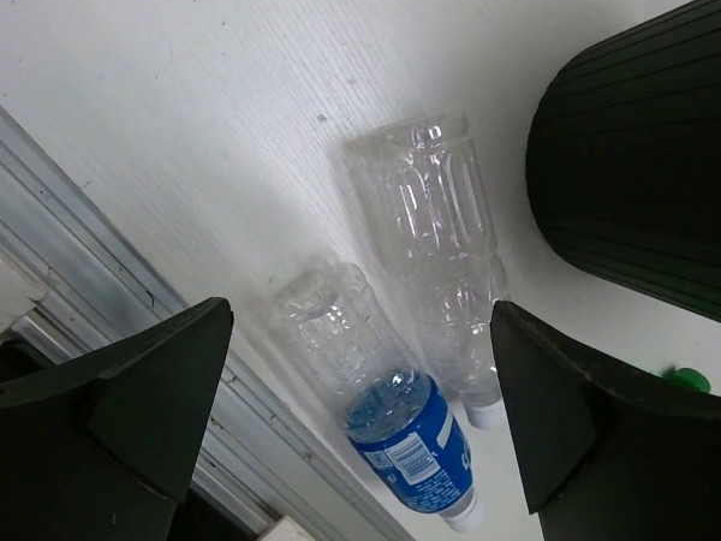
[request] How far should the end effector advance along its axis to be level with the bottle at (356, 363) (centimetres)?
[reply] About 6.6 centimetres
